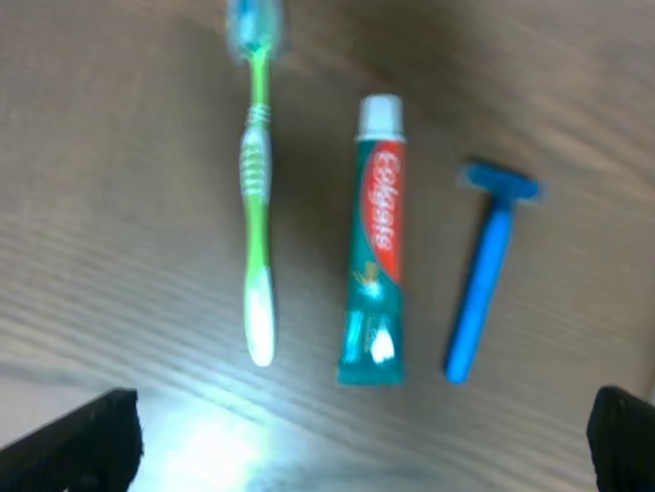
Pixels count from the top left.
Point (434, 158) is how far from the camera?
About 25 centimeters.
Estimate the distance from the camera to point (184, 433).
About 24 centimeters.
Any idea how far point (450, 109) is from point (307, 339)?
About 15 centimeters.
How far does the camera sit from point (96, 94)?
About 24 centimeters.
